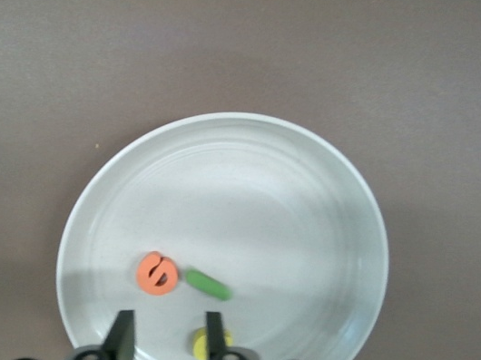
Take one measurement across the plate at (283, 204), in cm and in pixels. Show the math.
Actual size ≈ 19.5 cm
Edge pixels: (59, 309), (380, 212)
Size in the image = sqrt((380 - 59)^2 + (309 - 212)^2) = 335 px
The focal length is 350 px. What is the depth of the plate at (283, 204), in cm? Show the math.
Distance from the camera = focal length * actual size / size in the image = 350 * 19.5 / 335 = 20.4 cm
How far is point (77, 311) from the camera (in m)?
0.208
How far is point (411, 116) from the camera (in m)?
0.221
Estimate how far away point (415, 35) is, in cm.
21.2
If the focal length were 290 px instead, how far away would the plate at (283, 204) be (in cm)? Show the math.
Distance from the camera = focal length * actual size / size in the image = 290 * 19.5 / 335 = 16.9 cm
